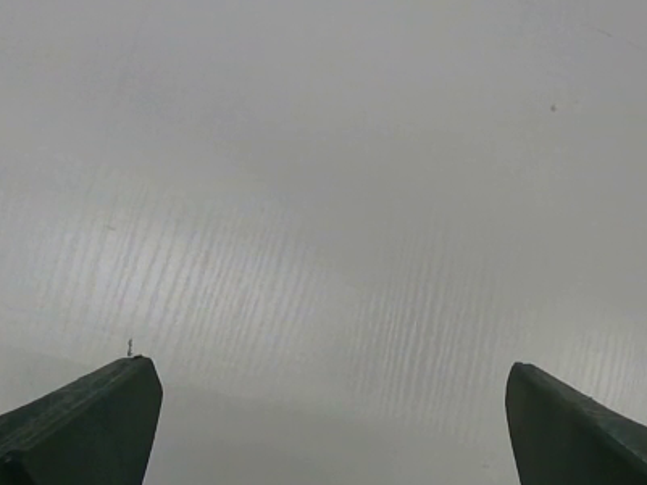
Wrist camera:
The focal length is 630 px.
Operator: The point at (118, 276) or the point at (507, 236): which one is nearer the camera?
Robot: The point at (118, 276)
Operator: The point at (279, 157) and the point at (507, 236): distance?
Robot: 4.7 inches
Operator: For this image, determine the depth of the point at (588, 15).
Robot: 13.5 inches
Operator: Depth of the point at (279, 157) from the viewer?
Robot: 11.7 inches
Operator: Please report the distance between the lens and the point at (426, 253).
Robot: 12.0 inches
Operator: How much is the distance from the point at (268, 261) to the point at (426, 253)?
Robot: 3.0 inches
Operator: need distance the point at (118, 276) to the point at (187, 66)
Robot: 3.9 inches
